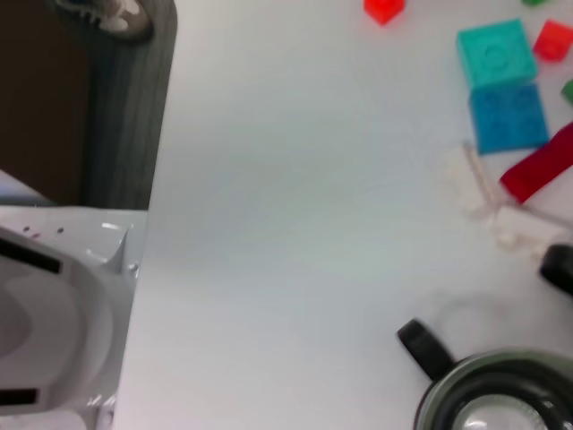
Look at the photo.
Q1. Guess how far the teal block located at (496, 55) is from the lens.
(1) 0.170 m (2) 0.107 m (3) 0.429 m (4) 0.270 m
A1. (4)

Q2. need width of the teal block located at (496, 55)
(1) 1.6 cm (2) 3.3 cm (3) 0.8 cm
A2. (2)

